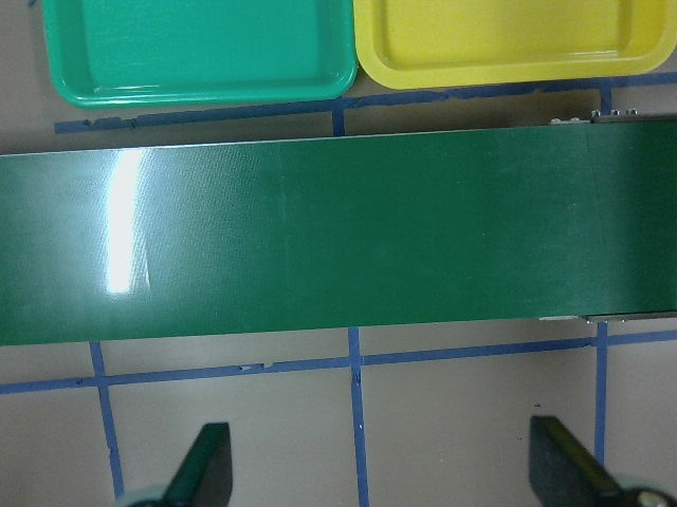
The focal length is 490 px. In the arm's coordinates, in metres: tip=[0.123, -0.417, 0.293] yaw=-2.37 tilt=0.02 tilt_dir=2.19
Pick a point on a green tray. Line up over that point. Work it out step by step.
Green tray: at (121, 52)
Spot straight below the gripper: (358, 295)
Offset right in the image ≈ -0.200 m
Offset up in the image ≈ 0.203 m
Image right, in the arm's axes = (cos(yaw), sin(yaw)) = (cos(-2.37), sin(-2.37)) = (-0.717, -0.697)
Image up, in the arm's axes = (-sin(yaw), cos(yaw)) = (0.697, -0.717)
Move = offset right × image right + offset up × image up = -0.200 × (-0.717, -0.697) + 0.203 × (0.697, -0.717) = (0.285, -0.006) m
New position = tip + move = (0.123, -0.417) + (0.285, -0.006) = (0.408, -0.423) m
Distance to move = √(0.285² + (-0.006)²) = 0.285 m
Lined up to begin with (within 0.02 m)? 0.285 ≥ 0.02, so no
